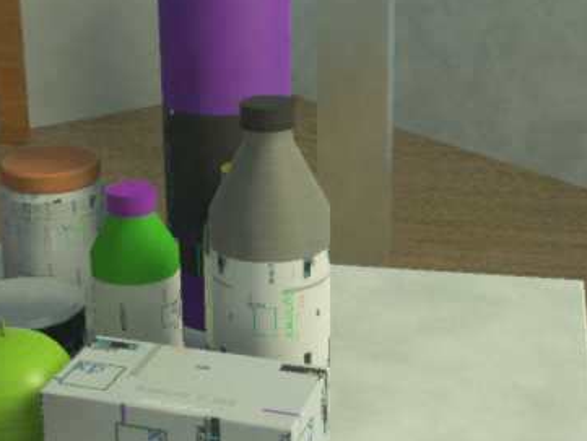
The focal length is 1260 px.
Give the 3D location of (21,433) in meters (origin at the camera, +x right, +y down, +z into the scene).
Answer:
(-0.144, 0.114, 0.662)

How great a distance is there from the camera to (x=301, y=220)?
0.669 meters

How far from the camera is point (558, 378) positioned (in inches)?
31.78

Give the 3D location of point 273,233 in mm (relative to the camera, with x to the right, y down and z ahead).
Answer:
(-10, 7, 665)

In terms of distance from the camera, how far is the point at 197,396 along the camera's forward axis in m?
0.626

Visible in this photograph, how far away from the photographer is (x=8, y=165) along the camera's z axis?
87.9 centimetres

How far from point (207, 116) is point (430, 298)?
0.225m

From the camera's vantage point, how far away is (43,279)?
0.868m

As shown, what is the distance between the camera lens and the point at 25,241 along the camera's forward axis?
87.2 centimetres

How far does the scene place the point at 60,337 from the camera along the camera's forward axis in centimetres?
81.3

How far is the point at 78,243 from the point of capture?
87.8 centimetres

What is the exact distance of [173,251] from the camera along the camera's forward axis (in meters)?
0.763

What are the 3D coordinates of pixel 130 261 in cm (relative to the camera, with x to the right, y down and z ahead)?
(-9.7, 2.4, 74.6)
